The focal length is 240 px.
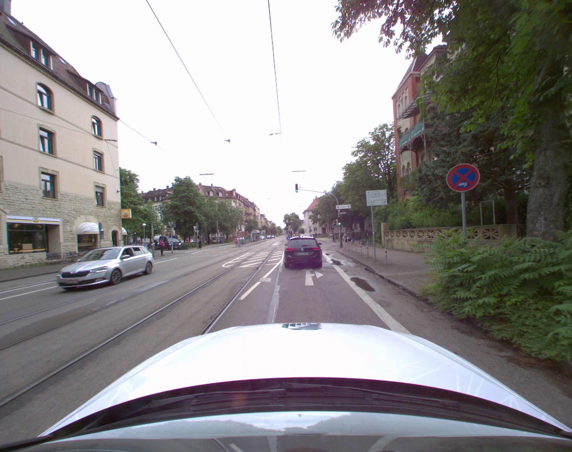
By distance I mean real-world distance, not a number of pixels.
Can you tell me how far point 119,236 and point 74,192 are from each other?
6.63 meters

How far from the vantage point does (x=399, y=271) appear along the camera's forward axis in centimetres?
884

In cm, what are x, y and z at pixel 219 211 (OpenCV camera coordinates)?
(-1676, -351, 6257)

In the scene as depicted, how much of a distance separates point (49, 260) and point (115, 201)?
9.33 meters

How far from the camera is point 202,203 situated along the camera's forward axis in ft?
154

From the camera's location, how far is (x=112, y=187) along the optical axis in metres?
26.9

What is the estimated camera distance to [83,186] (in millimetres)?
23142

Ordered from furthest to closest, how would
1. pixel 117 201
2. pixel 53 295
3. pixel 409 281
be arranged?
pixel 117 201 → pixel 53 295 → pixel 409 281

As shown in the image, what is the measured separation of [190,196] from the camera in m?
44.3

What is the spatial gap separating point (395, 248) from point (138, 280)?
1482cm

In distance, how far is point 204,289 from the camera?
7136 millimetres

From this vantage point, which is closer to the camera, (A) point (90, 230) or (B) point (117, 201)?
(A) point (90, 230)

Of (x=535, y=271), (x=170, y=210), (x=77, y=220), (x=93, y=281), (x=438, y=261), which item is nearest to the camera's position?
(x=535, y=271)

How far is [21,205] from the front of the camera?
17.8 metres

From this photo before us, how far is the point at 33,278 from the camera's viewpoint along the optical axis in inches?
531

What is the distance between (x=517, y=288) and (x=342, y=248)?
19150 millimetres

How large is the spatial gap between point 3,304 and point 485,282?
39.9 feet

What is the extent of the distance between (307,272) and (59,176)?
23.3 m

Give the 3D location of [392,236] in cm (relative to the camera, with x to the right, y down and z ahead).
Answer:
(777, 76, 1686)

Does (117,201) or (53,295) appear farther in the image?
(117,201)

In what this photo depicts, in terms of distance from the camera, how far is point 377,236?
19.4 metres

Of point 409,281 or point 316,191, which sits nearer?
point 409,281

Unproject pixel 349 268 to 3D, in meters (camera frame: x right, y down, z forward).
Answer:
(2.92, 1.88, 10.59)
